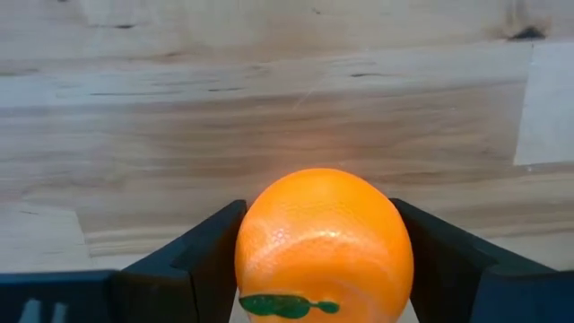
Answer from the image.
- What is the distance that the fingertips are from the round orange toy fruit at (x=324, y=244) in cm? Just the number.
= 3.8
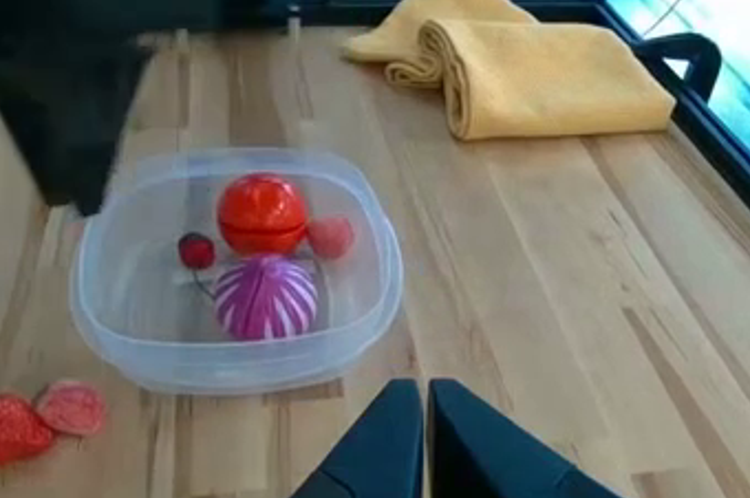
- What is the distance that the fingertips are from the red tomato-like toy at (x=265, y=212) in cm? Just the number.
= 32.7
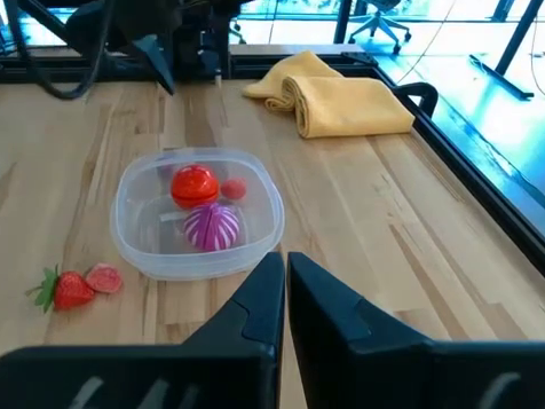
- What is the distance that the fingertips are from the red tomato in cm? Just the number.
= 32.7
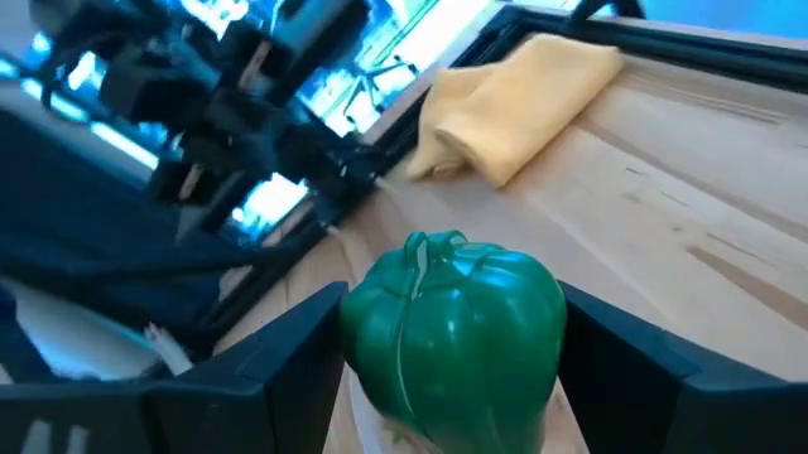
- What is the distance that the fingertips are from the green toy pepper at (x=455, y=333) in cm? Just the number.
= 3.3
